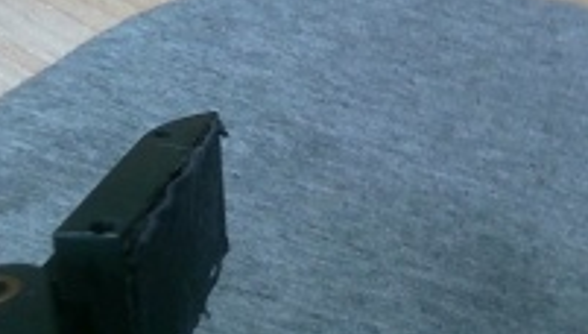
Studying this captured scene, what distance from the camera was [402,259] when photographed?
0.414ft

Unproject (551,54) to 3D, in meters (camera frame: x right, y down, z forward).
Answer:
(0.060, -0.026, 0.141)

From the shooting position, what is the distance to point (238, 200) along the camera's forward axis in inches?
5.19

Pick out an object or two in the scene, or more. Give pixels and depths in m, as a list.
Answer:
- grey beanie (408, 145): 0.135 m

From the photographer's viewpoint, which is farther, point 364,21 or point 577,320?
point 364,21

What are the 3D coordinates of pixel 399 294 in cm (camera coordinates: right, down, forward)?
(2.1, 2.5, 12.4)

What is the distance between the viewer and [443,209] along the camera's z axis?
0.425ft

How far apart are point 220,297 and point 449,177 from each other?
0.052m

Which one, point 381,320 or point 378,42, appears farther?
point 378,42

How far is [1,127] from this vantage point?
0.134 metres

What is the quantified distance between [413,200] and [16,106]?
3.29 inches

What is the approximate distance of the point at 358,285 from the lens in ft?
0.410

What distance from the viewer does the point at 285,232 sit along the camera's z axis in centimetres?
12.9

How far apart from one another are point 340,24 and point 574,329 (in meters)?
0.082

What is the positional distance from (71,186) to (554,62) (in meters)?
0.108

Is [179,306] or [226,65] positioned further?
[226,65]

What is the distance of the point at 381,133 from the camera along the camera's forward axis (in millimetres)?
136

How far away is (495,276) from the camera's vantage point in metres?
0.124
